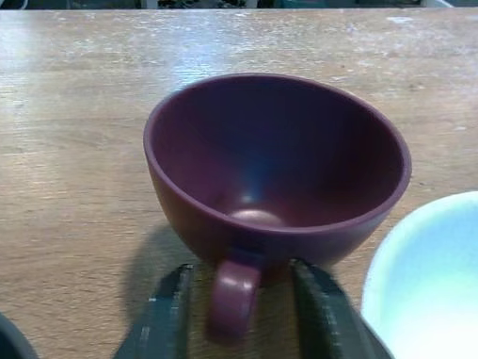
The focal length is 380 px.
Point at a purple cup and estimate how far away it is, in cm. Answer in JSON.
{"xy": [275, 160], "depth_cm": 18.1}
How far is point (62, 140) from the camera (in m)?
0.253
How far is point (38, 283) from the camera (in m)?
0.175
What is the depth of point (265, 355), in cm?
15.1
